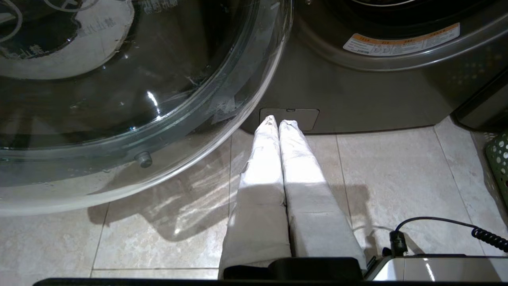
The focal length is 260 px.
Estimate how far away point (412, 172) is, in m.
0.771
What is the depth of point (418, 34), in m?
0.540
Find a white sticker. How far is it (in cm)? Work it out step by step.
Location: (362, 45)
Opposite edges: (343, 47), (458, 36)
Span in the image = √((458 − 343)² + (47 − 36)²) = 116 px
True span ≈ 24.8 cm
Distance from the camera = focal length × true span / span in the image = 260 × 24.8 / 116 = 55.6 cm
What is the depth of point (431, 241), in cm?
67.5
